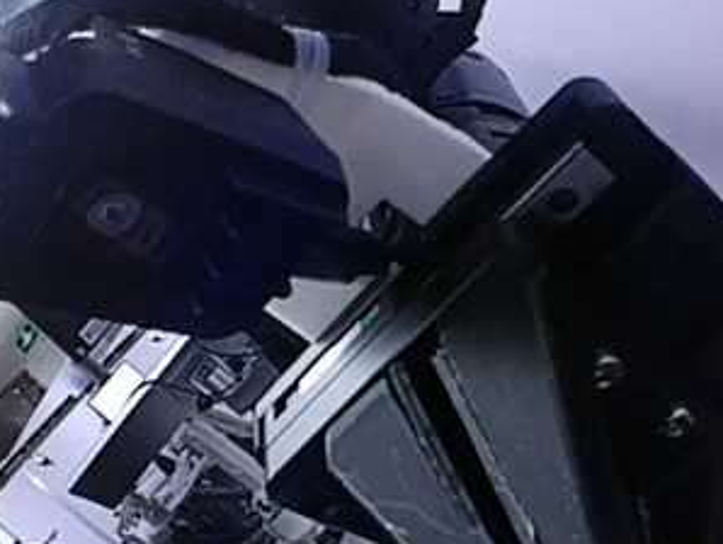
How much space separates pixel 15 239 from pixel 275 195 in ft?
0.11

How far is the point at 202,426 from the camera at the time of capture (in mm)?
1354

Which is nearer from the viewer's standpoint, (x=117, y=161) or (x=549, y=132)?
(x=117, y=161)

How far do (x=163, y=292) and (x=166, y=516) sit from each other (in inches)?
160.18

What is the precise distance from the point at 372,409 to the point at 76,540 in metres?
3.79

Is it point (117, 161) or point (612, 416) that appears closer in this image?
point (117, 161)

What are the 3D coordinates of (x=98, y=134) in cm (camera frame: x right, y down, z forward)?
(-3.1, -1.6, 9.4)

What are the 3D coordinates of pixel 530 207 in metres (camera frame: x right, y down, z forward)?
(0.028, -0.011, 0.136)

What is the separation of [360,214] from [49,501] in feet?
12.55

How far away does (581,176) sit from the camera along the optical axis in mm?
136

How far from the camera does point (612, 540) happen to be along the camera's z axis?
10.3 centimetres

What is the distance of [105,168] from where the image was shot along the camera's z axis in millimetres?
98

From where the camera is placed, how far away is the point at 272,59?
12.3cm

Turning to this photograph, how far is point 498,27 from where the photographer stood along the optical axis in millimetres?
636

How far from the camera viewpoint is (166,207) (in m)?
0.10

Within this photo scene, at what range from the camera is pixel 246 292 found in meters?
0.12

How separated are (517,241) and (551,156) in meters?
0.02

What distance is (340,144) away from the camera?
134mm

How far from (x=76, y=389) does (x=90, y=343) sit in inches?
134.75

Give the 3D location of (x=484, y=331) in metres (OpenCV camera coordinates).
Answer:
(0.019, 0.009, 0.125)
